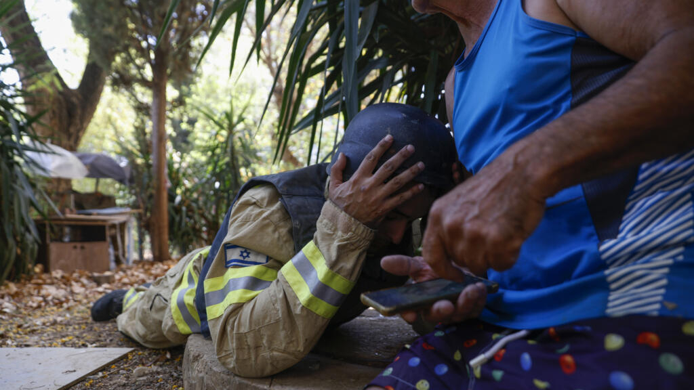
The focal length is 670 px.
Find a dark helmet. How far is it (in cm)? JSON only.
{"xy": [403, 136], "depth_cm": 143.7}
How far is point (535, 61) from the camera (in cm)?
108.0
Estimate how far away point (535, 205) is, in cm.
90.1
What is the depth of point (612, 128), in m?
0.886
